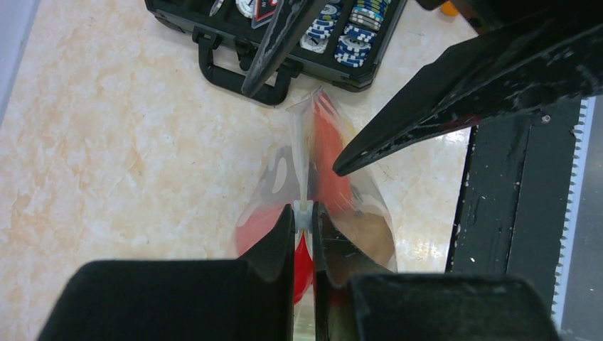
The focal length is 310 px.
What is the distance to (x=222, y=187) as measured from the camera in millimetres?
430

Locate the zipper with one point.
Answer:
(302, 153)

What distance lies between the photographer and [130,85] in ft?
1.536

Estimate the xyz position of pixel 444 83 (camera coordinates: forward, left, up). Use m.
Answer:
(0.108, -0.049, 0.031)

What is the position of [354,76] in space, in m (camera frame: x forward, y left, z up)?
(0.370, -0.058, 0.114)

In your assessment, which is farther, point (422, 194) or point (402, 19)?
point (402, 19)

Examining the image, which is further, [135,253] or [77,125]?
[77,125]

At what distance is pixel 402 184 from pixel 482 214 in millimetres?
102

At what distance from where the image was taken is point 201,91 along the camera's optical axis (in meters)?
0.451

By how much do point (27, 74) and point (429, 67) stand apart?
63.9cm

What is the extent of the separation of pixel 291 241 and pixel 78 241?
0.490 metres

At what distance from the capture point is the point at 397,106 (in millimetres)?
124

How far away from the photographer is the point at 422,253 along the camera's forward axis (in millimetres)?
384

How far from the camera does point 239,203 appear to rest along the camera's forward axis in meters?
0.424

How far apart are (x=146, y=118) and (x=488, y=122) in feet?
1.566

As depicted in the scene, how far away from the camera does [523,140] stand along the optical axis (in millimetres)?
379

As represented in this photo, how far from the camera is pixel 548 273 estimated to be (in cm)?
35.6

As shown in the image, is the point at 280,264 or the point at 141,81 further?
the point at 141,81
